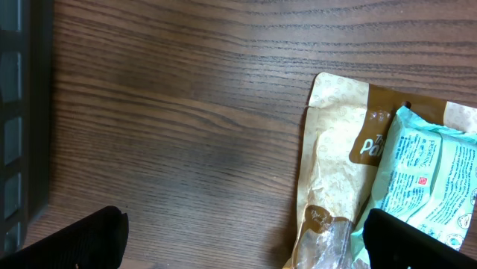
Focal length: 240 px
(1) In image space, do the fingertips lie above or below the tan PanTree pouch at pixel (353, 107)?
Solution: below
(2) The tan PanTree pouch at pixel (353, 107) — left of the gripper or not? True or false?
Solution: false
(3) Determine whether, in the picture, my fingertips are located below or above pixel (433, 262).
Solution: above
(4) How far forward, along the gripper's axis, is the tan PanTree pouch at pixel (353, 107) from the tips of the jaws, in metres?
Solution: 0.107 metres
